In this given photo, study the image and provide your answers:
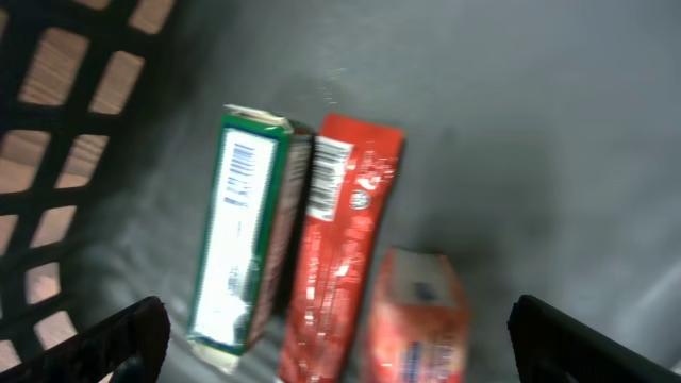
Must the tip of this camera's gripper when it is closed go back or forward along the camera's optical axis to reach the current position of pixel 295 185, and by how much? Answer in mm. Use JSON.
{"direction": "forward", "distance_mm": 44}

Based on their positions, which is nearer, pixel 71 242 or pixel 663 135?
pixel 663 135

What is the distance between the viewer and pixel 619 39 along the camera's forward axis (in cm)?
12.4

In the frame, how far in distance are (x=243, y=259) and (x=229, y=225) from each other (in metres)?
0.014

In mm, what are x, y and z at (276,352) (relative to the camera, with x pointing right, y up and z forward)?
(-32, -80, 173)

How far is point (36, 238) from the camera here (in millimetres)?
149

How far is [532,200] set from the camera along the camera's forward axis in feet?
0.456

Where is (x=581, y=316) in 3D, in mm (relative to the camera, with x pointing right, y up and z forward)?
(100, -51, 142)

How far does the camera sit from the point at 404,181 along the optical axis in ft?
0.481

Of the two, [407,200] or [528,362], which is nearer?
[528,362]

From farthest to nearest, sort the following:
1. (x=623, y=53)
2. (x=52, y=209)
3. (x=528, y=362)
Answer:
(x=52, y=209) > (x=623, y=53) > (x=528, y=362)

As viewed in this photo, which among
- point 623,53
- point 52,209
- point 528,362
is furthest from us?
point 52,209

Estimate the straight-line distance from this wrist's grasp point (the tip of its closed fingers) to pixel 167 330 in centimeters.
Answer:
4.8

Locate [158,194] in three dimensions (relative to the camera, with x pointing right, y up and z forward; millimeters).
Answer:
(-89, -1, 169)

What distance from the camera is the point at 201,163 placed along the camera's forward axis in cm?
16.2

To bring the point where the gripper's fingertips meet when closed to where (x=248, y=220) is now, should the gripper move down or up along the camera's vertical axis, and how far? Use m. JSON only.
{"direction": "up", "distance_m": 0.023}

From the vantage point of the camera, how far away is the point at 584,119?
0.131 m

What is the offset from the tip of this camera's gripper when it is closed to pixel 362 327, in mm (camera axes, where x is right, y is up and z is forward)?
(11, -28, 64)

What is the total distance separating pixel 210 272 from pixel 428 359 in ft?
0.281

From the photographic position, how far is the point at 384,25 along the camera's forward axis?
138mm

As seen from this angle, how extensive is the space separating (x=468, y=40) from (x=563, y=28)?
1.33 inches

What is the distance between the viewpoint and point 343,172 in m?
0.140

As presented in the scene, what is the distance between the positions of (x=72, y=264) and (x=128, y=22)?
123mm

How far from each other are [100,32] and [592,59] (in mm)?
178

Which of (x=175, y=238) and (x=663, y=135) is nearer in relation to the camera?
(x=663, y=135)

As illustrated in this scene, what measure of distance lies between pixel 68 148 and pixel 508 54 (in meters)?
0.177

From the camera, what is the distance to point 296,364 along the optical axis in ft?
0.528
